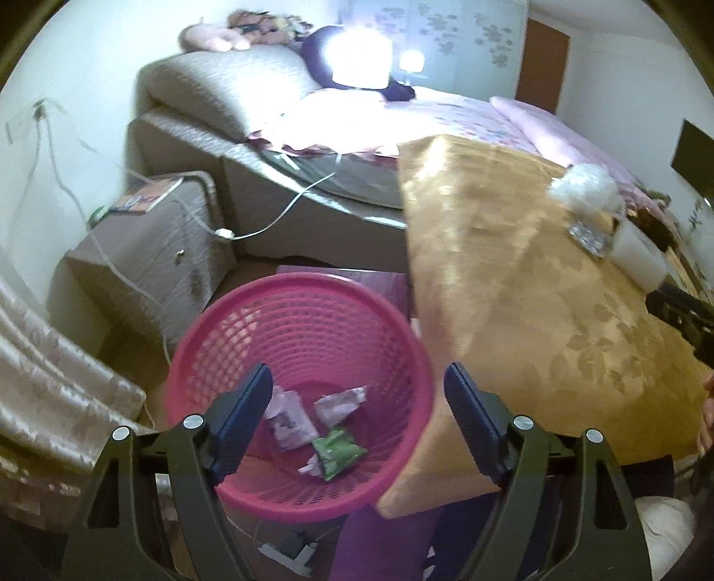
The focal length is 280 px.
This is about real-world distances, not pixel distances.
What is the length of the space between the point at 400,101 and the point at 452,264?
1511mm

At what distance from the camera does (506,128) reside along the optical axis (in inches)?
42.52

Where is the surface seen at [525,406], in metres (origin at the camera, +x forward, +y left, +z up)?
(0.123, -0.093, -0.061)

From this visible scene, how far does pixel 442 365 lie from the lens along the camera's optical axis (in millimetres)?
169

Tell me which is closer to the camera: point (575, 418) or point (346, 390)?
point (575, 418)

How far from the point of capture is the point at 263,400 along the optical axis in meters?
0.099

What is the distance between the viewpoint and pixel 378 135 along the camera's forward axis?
2.578 ft

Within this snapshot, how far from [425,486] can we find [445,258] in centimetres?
15.9

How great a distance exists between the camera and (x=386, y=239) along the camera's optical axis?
829 mm

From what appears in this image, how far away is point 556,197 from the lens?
0.799ft

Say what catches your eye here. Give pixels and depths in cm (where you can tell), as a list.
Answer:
- power strip (281,556)
- green packet (337,452): 27.2 cm
- pink mesh basket (250,322)
- bed (339,148): 74.6 cm
- lit lamp (357,63): 59.3 cm
- grey nightstand (147,250): 55.5 cm

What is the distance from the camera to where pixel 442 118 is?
3.387ft

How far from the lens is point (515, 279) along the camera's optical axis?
0.180 meters

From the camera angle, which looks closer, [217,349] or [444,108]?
[217,349]

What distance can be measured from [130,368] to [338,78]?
3.830 feet

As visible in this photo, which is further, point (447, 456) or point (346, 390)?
point (346, 390)

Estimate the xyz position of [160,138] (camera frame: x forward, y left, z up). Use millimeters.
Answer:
(640, 665, 537)

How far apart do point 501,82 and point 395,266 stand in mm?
3447
